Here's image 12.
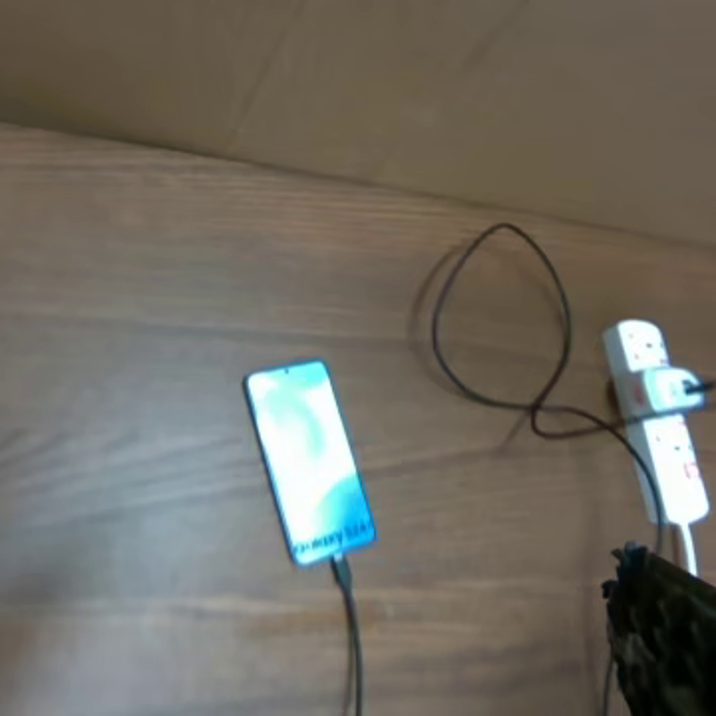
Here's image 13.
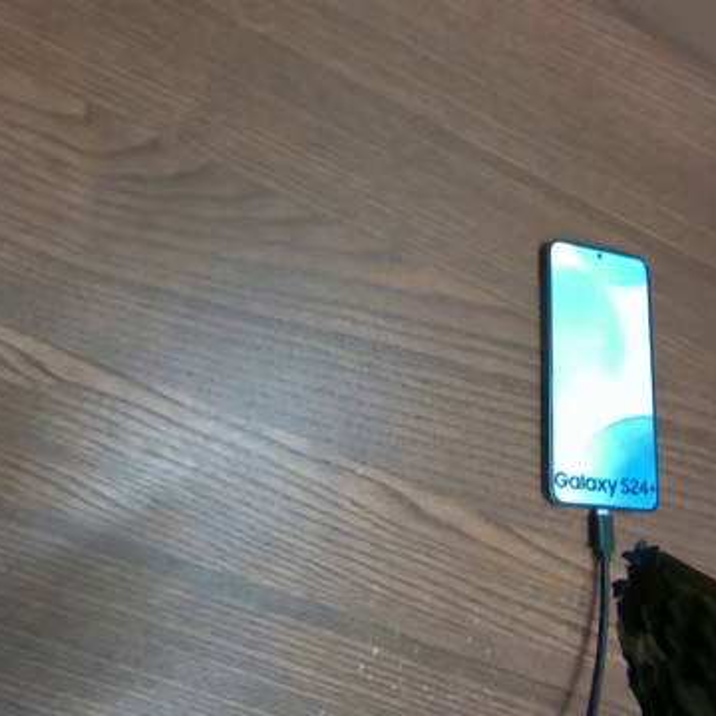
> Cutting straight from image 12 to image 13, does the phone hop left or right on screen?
right
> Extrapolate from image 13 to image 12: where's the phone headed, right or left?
left
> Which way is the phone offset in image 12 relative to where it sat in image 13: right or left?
left
